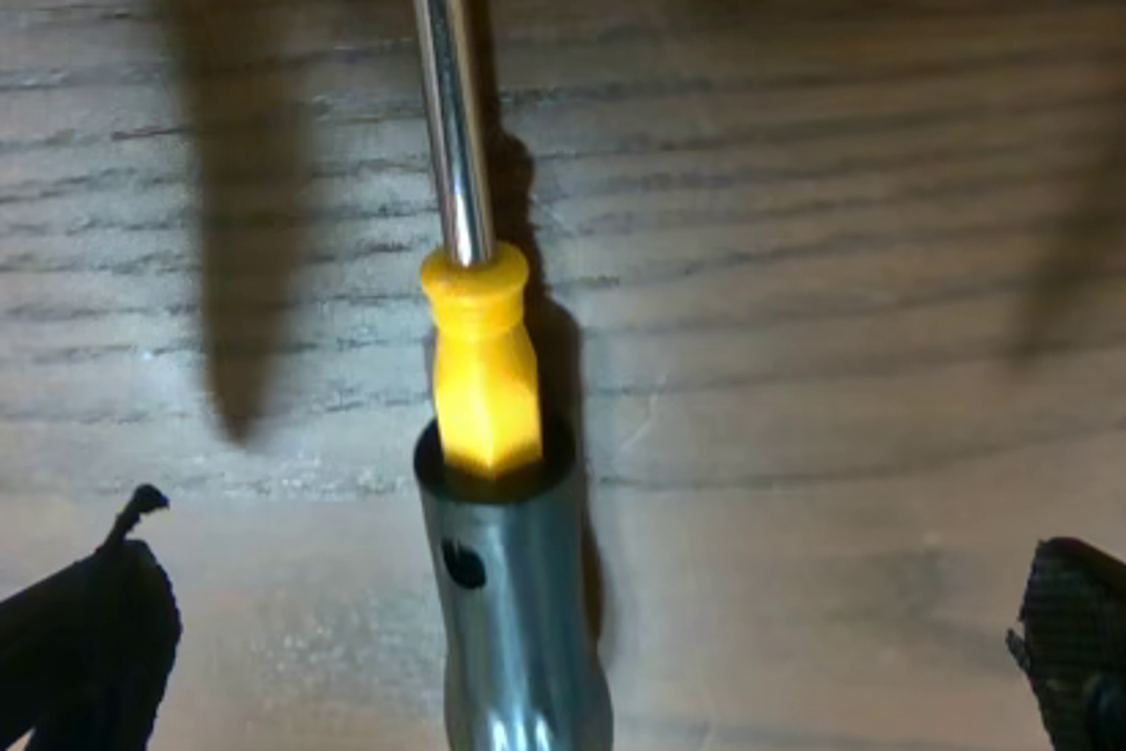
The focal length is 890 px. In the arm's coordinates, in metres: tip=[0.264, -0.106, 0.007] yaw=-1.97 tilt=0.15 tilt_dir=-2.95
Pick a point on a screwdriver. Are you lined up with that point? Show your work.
Screwdriver: pixel (497, 461)
Where the gripper would land: (582, 564)
Offset right in the image ≈ -0.009 m
Offset up in the image ≈ 0.016 m
Image right, in the arm's axes = (cos(yaw), sin(yaw)) = (cos(-1.97), sin(-1.97)) = (-0.389, -0.921)
Image up, in the arm's axes = (-sin(yaw), cos(yaw)) = (0.921, -0.389)
Move = offset right × image right + offset up × image up = -0.009 × (-0.389, -0.921) + 0.016 × (0.921, -0.389) = (0.018, 0.002) m
Target = tip + move = (0.264, -0.106) + (0.018, 0.002) = (0.282, -0.104) m
Length of the move = √(0.018² + 0.002²) = 0.018 m
Lined up (within 0.02 m)? 0.018 < 0.02, so yes
